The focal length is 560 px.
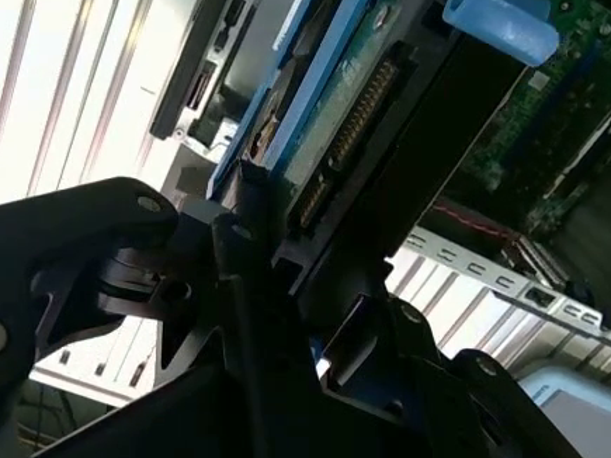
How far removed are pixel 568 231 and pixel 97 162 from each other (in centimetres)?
41.9

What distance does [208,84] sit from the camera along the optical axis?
290 millimetres

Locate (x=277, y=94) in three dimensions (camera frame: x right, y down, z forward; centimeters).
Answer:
(-1.0, -4.5, 18.8)

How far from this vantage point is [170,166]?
1.585ft

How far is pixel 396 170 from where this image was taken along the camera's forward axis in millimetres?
122

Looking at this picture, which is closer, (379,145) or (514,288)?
(379,145)

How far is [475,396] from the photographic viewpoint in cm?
11.3

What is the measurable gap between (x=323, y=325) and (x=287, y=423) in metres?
0.06

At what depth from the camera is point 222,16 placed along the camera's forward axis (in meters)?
0.27

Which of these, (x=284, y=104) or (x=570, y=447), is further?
(x=284, y=104)

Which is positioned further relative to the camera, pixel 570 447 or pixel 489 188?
pixel 489 188

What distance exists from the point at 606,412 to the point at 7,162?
0.66m

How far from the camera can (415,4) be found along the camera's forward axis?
0.382 ft

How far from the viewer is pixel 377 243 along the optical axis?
12.9 cm

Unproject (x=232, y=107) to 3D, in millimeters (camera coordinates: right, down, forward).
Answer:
(-39, -64, 297)

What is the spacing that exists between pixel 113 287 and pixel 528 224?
1.569ft

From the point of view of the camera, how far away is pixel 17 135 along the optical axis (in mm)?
463

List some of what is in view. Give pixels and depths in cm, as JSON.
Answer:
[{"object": "disk", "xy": [370, 103], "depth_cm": 12.1}]
